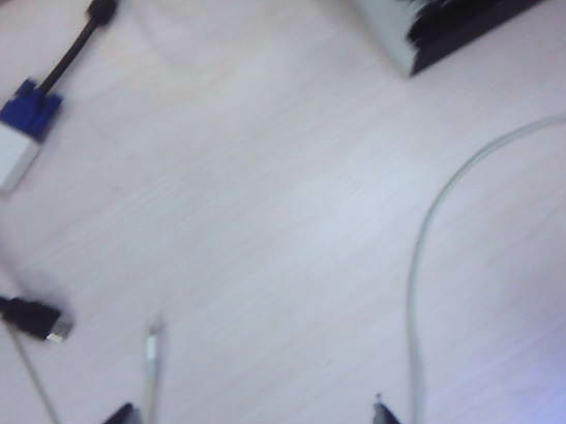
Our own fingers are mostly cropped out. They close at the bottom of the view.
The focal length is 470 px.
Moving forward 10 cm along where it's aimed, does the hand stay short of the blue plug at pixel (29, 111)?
Yes.
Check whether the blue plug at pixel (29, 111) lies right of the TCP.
No.
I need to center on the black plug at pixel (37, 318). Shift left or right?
left
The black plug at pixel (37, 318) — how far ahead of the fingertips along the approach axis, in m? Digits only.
0.166
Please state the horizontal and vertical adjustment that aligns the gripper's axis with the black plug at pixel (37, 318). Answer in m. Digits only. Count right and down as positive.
[-0.155, 0.111]
